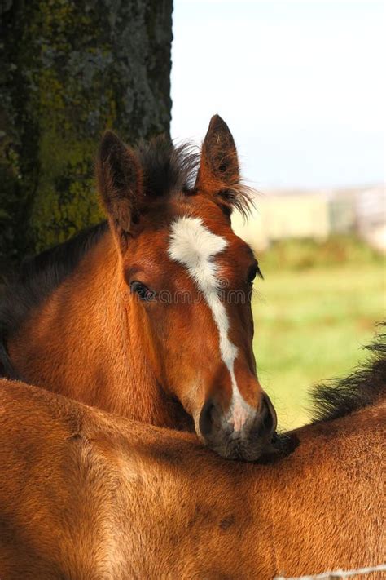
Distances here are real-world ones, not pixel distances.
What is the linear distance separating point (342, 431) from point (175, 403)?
49.6 inches

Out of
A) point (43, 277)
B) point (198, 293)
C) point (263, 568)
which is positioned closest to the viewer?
point (263, 568)

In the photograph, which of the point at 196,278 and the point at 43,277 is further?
the point at 43,277

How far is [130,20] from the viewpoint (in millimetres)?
11195

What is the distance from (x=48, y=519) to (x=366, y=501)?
131 centimetres

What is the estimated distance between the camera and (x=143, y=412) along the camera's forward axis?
868 centimetres

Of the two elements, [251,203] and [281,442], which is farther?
[251,203]

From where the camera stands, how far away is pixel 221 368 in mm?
7578

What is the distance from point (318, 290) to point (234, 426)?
3685cm

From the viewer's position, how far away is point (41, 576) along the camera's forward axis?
247 inches

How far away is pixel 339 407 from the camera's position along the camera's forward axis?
8109 mm

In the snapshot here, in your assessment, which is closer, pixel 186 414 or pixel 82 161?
pixel 186 414

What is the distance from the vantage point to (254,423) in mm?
7137

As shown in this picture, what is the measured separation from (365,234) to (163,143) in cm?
5970

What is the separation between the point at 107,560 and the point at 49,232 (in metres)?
4.84

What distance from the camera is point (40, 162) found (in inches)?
432

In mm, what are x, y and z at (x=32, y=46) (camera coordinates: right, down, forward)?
(-983, -1496, 10828)

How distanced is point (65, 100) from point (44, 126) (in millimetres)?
212

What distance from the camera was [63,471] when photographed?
6.68 metres

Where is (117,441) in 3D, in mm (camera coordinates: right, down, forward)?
(-301, 606, 7047)

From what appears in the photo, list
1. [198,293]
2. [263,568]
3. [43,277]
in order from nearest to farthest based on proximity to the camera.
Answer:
[263,568], [198,293], [43,277]

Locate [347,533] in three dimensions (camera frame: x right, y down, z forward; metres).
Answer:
(0.60, 0.94, 6.80)

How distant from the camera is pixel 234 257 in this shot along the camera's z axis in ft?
27.2
